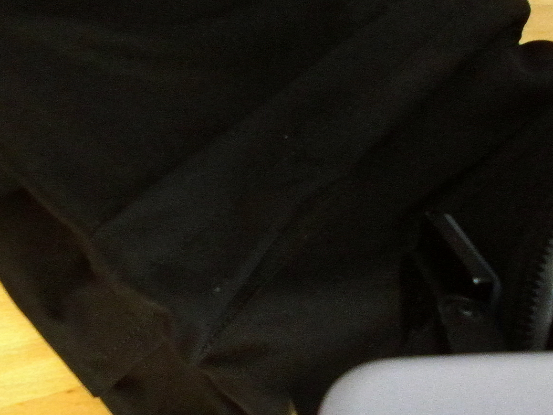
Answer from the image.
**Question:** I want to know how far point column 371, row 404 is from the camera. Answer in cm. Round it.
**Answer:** Its depth is about 8 centimeters.

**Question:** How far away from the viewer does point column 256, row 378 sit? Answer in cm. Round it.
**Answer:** Roughly 17 centimeters from the viewpoint.

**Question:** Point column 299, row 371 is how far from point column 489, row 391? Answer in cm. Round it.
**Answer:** Straight line: 11 centimeters.

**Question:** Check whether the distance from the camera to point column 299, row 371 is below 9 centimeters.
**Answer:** no

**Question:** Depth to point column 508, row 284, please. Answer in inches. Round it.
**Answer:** It's roughly 5 inches from the lens.

